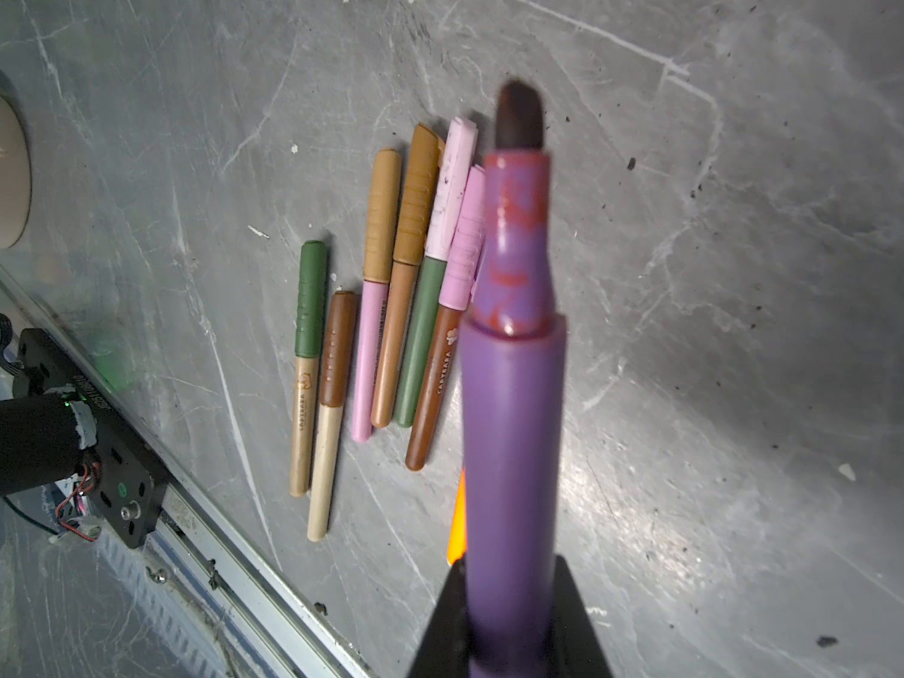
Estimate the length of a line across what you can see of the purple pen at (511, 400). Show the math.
Real size: about 1.3 cm
Edges: (462, 400), (561, 400)
Size in the image = 561 - 462 = 99 px
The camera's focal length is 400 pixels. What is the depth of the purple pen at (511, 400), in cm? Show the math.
Depth = focal length * real size / size in the image = 400 * 1.3 / 99 = 5.3 cm
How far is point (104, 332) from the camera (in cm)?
31.1
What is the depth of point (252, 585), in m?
0.268
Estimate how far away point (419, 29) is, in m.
0.187
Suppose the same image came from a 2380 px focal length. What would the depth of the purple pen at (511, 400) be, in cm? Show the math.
Depth = focal length * real size / size in the image = 2380 * 1.3 / 99 = 31.3 cm
